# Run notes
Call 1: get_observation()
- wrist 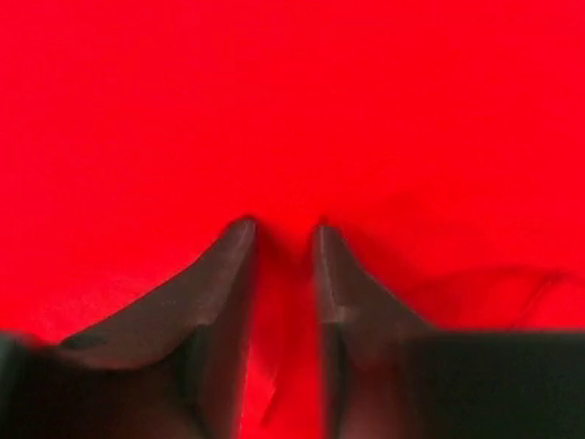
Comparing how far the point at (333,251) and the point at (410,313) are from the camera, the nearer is the point at (410,313).
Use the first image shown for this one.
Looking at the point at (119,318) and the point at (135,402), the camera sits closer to the point at (135,402).
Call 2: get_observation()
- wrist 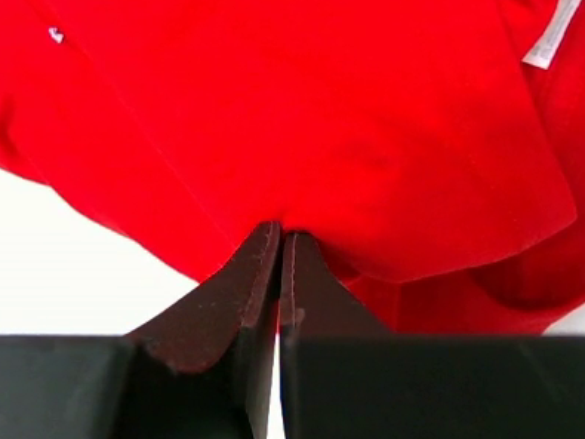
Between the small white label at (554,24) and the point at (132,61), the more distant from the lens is the point at (132,61).
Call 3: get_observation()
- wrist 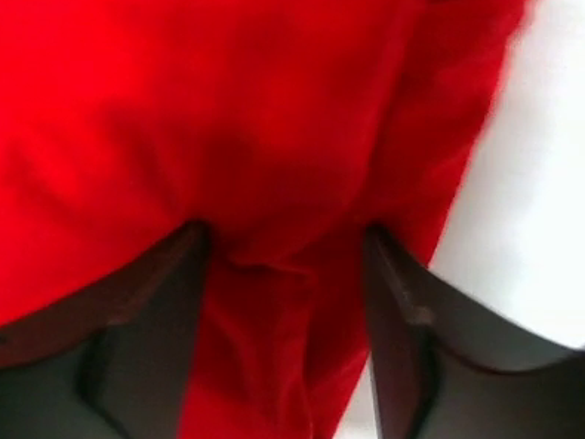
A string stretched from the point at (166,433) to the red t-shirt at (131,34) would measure 83 millimetres.
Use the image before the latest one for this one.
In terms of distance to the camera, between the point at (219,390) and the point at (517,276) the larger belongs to the point at (517,276).
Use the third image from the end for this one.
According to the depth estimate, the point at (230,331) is 107 millimetres from the camera.
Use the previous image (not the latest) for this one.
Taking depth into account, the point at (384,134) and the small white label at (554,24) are 58 millimetres apart.
